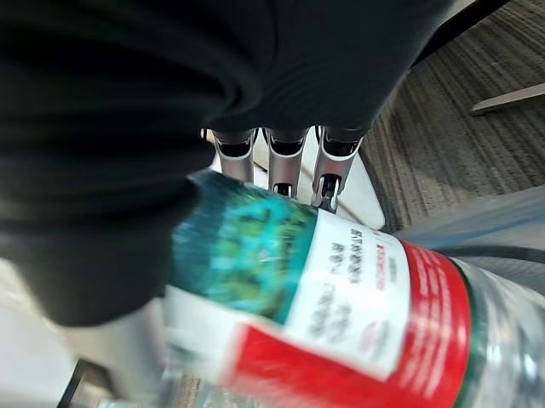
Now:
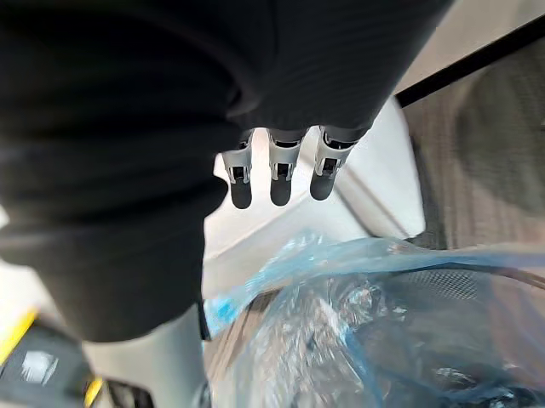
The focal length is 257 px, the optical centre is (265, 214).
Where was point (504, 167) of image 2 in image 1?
[442, 156]
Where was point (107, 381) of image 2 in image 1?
on the gripper
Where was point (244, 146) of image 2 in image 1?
on the gripper
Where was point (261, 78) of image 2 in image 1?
on the gripper
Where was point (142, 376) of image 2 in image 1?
moved
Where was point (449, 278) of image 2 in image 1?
hidden
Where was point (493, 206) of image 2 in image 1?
[441, 193]
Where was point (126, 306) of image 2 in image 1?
on the gripper
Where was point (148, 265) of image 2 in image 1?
on the gripper
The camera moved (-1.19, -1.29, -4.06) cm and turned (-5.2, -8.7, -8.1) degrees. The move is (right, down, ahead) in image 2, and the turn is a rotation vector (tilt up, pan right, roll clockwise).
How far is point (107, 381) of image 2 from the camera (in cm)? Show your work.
Match in image 1: it moves with the camera, so can't triangulate
Depth: about 6.4 cm
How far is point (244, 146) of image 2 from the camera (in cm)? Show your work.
Match in image 1: it moves with the camera, so can't triangulate
Depth: about 12.4 cm
